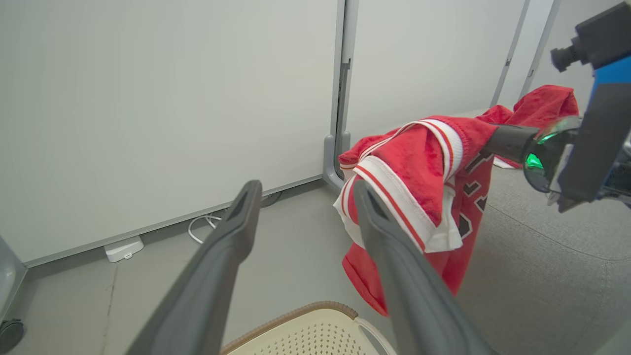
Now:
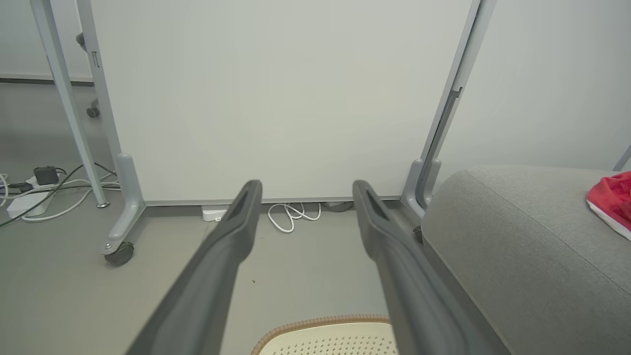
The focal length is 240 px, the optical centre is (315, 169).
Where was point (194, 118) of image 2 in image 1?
[53, 149]
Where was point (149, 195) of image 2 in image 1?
[28, 254]
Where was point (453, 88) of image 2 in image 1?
[343, 61]
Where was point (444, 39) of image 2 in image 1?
[321, 12]
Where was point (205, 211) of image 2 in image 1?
[109, 251]
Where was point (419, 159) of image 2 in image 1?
[329, 136]
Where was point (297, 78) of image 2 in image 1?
[172, 76]
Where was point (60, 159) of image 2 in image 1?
out of view
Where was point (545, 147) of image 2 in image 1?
[434, 100]
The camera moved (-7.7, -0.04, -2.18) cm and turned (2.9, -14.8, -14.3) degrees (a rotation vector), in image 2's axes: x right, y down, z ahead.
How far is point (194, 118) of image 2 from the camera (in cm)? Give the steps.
Same point in image 1: (53, 149)
Lens distortion: too large to triangulate
Estimated depth ~ 66.6 cm
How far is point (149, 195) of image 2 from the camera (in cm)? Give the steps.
Same point in image 1: (28, 254)
Lens distortion: too large to triangulate
Estimated depth ~ 75.0 cm
